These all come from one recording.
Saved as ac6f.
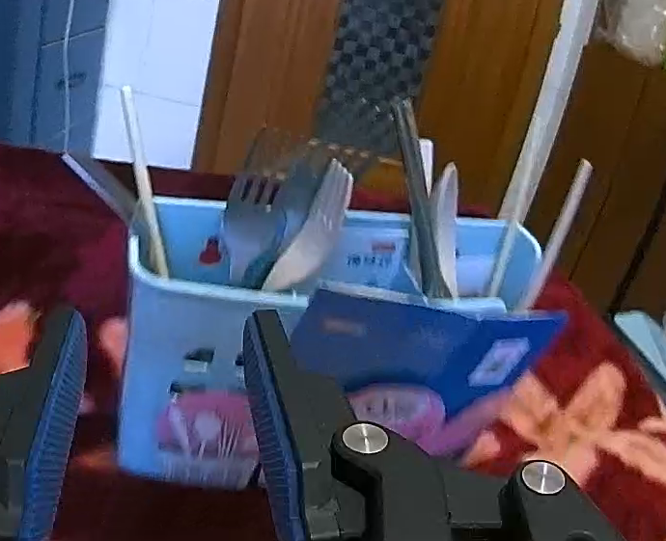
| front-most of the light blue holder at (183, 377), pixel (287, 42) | The light blue holder at (183, 377). |
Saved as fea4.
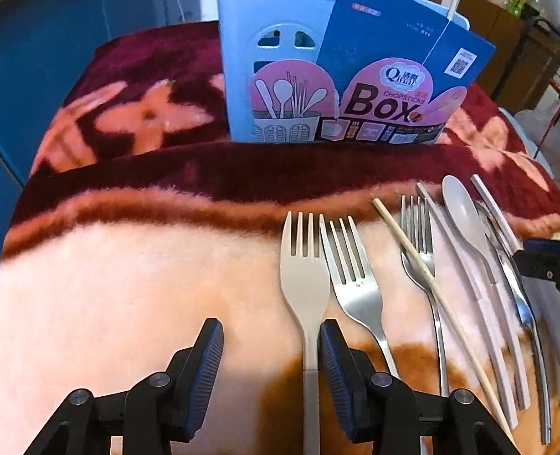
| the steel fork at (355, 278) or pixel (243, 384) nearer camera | Pixel (243, 384). |
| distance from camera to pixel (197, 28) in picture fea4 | 0.33 metres. |
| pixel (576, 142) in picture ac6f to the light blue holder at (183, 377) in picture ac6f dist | 1.29 metres. |
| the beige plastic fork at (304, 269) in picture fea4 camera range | 0.14 metres. |
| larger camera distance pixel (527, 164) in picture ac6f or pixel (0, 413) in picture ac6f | Pixel (527, 164) in picture ac6f. |
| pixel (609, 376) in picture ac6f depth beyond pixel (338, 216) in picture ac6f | 0.19 metres. |
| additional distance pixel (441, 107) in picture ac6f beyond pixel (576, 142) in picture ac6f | 0.21 metres. |
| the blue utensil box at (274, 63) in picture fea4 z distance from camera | 0.14 metres. |
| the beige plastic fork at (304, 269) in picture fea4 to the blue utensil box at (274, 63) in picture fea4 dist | 0.11 metres. |
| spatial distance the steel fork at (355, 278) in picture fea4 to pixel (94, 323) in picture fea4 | 0.14 metres. |
